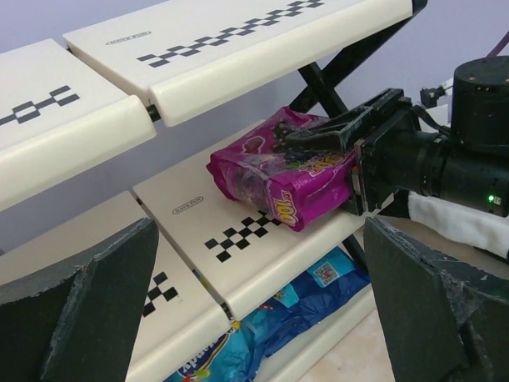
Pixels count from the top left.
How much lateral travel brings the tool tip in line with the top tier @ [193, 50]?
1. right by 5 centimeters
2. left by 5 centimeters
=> 2. left by 5 centimeters
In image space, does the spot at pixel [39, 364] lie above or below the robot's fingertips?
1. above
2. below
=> 2. below
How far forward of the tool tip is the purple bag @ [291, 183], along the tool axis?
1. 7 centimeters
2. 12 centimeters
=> 2. 12 centimeters
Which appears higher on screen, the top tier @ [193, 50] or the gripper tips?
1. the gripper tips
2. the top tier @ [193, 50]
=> 2. the top tier @ [193, 50]
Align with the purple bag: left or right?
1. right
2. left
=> 1. right
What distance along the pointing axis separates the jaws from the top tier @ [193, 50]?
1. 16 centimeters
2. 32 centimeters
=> 1. 16 centimeters
